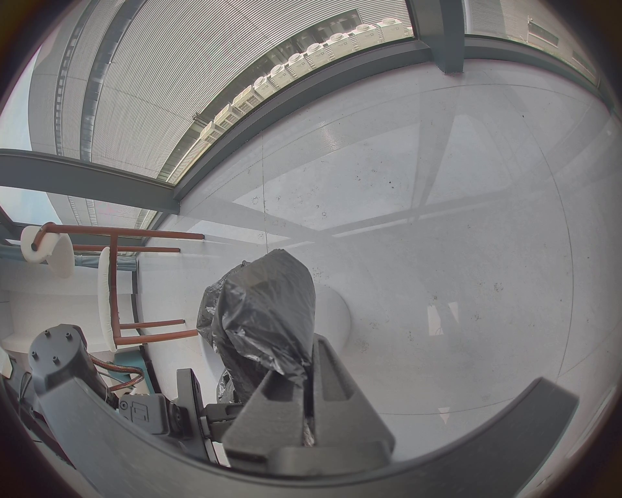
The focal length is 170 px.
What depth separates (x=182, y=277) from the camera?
0.82 m

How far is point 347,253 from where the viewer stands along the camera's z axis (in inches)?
14.79

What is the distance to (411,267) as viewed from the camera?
0.31 meters

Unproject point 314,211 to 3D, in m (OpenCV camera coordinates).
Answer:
(0.010, -0.096, 0.423)

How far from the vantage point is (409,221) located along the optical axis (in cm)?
31.2

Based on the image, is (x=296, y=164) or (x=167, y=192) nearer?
(x=296, y=164)

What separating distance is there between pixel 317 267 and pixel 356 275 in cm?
9.8

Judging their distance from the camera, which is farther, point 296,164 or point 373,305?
point 296,164

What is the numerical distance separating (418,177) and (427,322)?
29.9 cm

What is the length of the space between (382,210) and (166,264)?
4.594ft

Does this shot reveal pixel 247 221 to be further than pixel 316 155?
Yes

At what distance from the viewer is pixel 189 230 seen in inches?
31.46

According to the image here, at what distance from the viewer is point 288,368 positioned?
2.34 inches

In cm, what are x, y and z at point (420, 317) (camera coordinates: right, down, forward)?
(22.3, 13.7, 28.9)

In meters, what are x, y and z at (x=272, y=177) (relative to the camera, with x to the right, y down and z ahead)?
(-0.121, -0.230, 0.504)

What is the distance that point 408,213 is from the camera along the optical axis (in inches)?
12.33

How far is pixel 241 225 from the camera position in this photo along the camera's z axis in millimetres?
561

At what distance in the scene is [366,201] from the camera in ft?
1.18

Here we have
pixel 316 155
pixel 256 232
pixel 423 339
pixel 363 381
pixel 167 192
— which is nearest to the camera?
pixel 423 339

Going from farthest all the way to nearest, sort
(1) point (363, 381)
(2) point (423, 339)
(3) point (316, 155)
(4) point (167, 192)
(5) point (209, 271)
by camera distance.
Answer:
1. (4) point (167, 192)
2. (5) point (209, 271)
3. (3) point (316, 155)
4. (1) point (363, 381)
5. (2) point (423, 339)

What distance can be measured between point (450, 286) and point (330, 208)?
315 millimetres

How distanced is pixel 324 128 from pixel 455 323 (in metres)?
0.58

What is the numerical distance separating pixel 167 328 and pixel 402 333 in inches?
60.53
